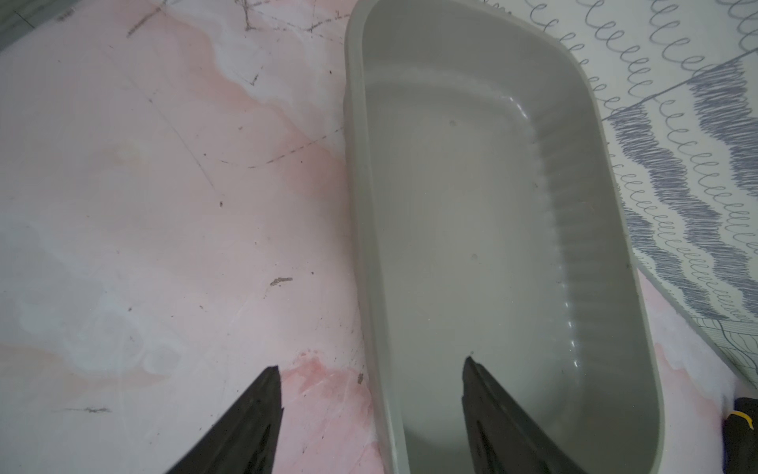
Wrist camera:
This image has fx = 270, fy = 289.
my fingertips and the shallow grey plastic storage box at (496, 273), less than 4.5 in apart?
No
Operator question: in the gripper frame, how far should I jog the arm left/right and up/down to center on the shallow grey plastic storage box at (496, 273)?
4.6 in to the right, 2.3 in down
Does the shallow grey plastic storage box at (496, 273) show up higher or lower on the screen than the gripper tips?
Higher
